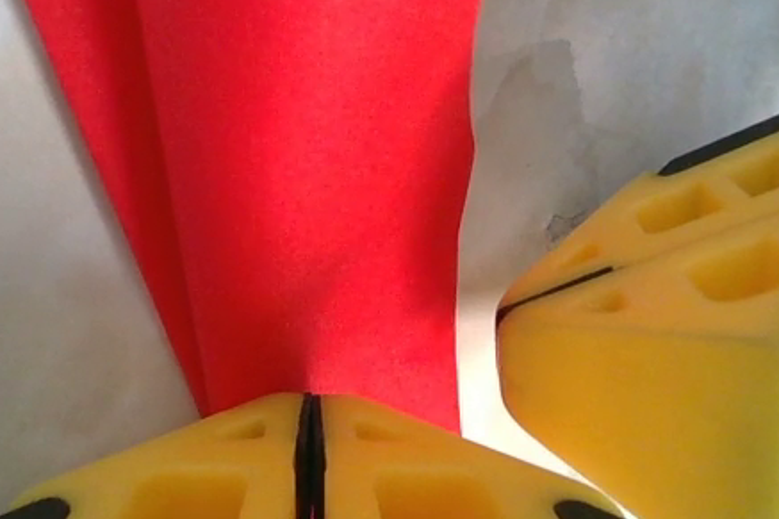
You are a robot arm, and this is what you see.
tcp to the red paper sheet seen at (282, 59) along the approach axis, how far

Around 17 millimeters

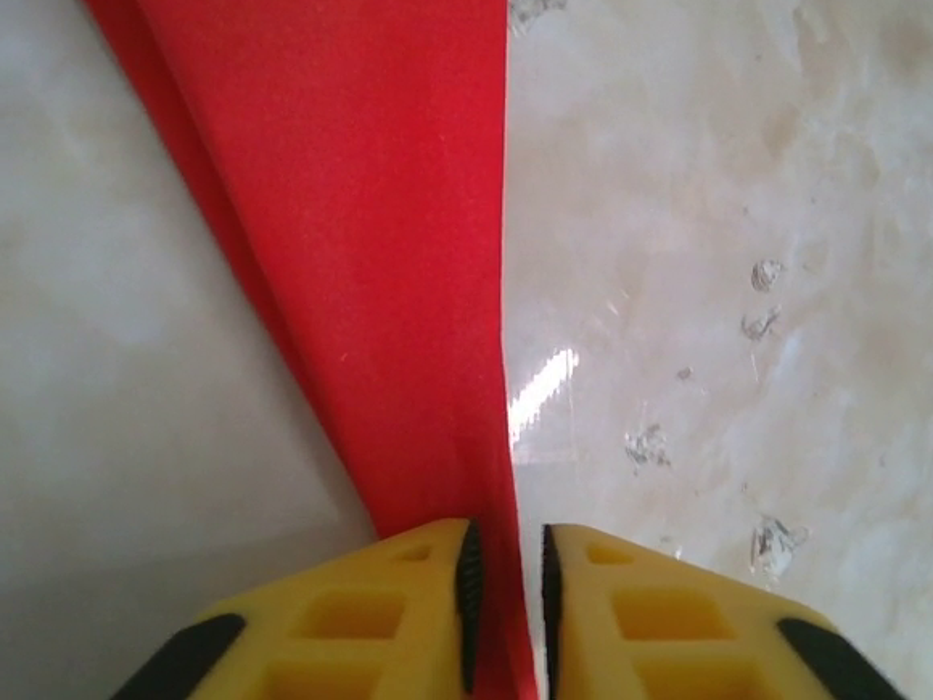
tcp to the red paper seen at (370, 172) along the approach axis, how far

Around 18 millimeters

